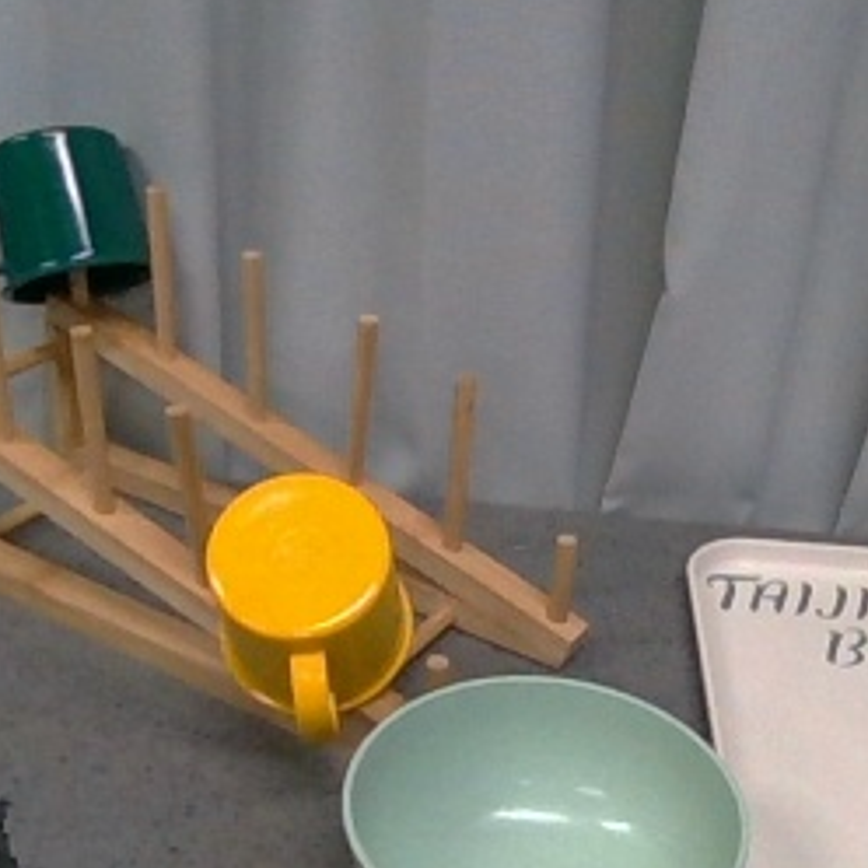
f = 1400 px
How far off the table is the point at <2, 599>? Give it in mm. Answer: It's 0 millimeters up.
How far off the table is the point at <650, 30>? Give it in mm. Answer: It's 246 millimeters up.
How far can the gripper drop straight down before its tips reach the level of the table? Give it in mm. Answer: The drop is 297 millimeters.
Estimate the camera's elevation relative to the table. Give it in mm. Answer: The camera is at 368 millimeters.
